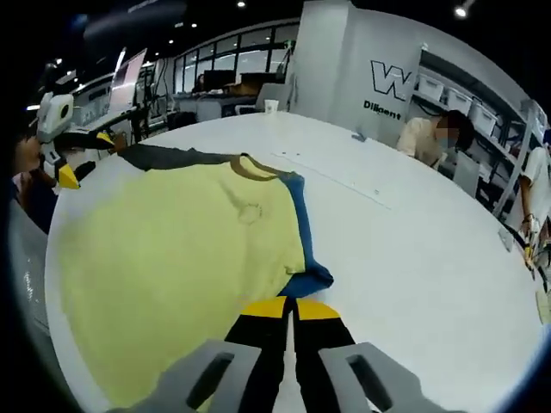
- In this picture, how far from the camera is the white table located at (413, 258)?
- Roughly 21.3 cm from the viewpoint.
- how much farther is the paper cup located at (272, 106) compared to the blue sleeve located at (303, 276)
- 61.5 cm farther.
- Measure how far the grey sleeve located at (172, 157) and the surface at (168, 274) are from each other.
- Estimated: 30.9 cm.
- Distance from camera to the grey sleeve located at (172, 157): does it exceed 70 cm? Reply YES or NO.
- NO
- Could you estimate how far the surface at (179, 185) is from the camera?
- It's 27.0 cm away.
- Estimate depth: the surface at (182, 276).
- 15.5 cm from the camera.
